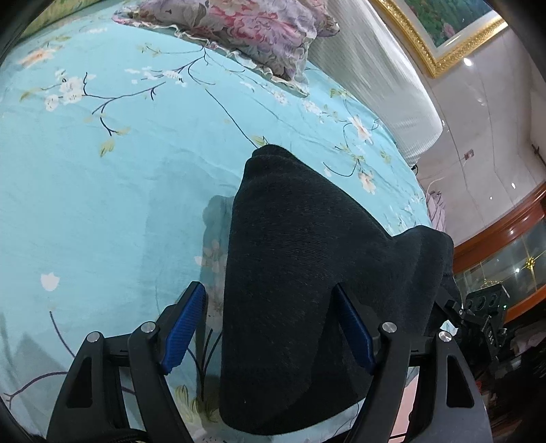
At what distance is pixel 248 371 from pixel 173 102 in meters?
0.226

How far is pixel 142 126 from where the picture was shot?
13.6 cm

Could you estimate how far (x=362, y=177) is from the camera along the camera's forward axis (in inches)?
13.80

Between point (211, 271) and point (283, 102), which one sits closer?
point (211, 271)

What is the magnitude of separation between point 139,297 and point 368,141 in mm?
587

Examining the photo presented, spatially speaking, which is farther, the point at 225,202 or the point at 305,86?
the point at 305,86

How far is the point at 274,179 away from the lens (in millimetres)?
120

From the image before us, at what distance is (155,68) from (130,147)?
141 mm

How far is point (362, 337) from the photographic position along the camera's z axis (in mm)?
73

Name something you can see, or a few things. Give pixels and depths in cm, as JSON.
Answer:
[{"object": "turquoise floral bedsheet", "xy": [102, 191], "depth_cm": 10.2}, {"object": "black pants", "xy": [300, 273], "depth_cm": 10.5}]

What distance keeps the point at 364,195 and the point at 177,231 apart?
0.964ft

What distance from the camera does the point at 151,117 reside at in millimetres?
144

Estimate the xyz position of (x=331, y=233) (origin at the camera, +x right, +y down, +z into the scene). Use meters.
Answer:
(0.037, 0.001, 0.120)

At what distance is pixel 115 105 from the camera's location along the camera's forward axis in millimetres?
123

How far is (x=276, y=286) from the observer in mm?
99

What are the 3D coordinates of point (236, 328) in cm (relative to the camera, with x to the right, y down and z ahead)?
(-1.5, 4.6, 9.3)

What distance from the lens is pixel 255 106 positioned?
0.252 m

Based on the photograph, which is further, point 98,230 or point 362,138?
point 362,138
